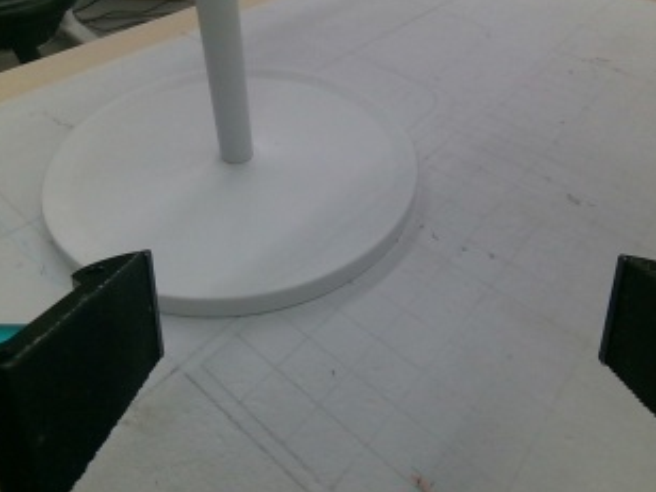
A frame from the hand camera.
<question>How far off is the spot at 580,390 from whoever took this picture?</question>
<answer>~18.9cm.</answer>
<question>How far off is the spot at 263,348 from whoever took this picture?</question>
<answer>~19.9cm.</answer>
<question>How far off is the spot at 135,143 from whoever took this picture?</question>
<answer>~27.9cm.</answer>
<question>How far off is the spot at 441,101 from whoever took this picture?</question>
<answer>~34.1cm.</answer>
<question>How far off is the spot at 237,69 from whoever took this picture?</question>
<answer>~23.0cm.</answer>
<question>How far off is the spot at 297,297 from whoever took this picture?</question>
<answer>~21.2cm.</answer>
